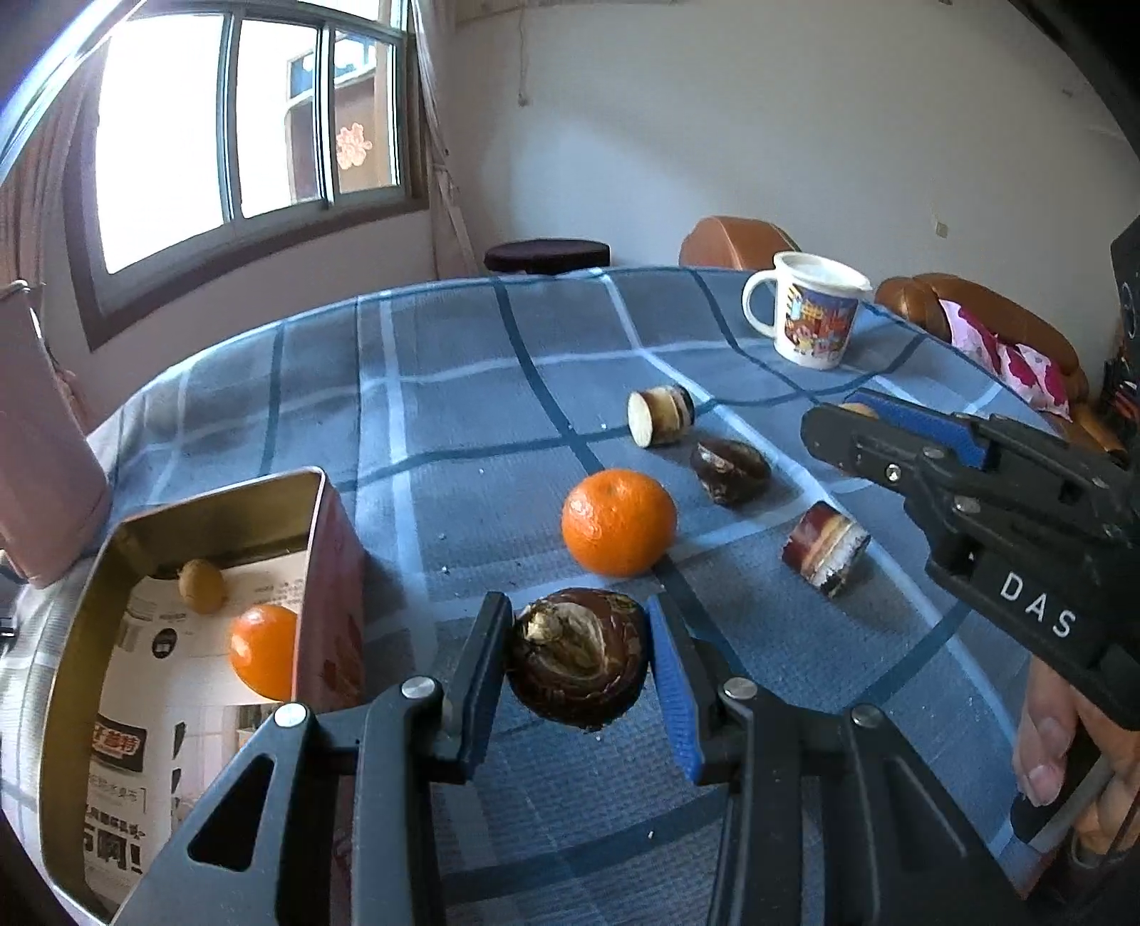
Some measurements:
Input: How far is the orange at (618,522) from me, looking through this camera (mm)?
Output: About 168 millimetres.
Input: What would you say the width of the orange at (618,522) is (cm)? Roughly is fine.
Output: Around 5 centimetres, I'd say.
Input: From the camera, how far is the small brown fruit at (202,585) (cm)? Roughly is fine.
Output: Maybe 14 centimetres.
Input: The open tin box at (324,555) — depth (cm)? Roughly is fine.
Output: I'd estimate 14 centimetres.
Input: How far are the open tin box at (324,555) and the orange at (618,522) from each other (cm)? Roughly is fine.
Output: Around 11 centimetres.
